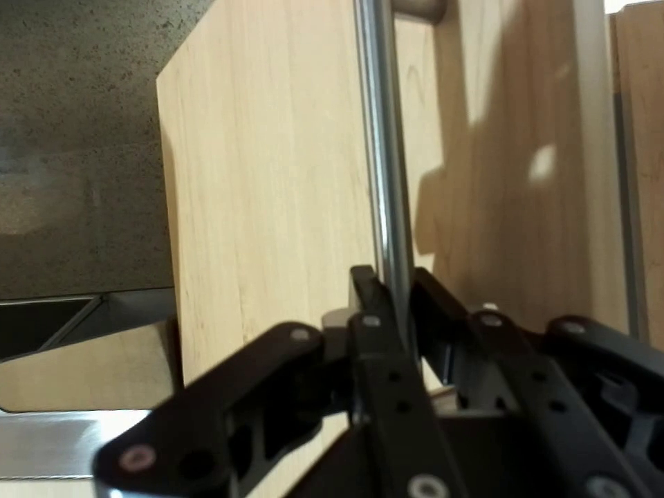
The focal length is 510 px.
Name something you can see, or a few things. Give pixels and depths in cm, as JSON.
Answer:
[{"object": "bar handle", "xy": [383, 139], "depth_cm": 14.6}]

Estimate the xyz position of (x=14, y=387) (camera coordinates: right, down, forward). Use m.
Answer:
(-0.226, 0.099, 0.348)

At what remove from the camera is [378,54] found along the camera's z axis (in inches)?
5.64

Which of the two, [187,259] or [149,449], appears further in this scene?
[187,259]

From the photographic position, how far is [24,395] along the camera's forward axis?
355mm

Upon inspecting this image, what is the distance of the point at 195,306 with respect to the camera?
0.456 meters

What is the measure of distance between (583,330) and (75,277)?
812 millimetres

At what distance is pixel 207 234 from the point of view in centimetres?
44.2

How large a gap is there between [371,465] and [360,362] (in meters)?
0.025

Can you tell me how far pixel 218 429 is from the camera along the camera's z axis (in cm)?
8.9

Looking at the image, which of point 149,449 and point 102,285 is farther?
point 102,285

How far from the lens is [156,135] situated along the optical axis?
0.766m

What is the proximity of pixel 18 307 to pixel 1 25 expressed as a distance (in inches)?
17.85

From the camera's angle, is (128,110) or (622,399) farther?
(128,110)

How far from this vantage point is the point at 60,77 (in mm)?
783

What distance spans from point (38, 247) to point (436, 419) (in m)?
0.859

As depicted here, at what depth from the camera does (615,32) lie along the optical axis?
0.419 metres

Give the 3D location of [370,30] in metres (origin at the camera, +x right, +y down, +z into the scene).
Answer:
(0.011, -0.061, 0.143)
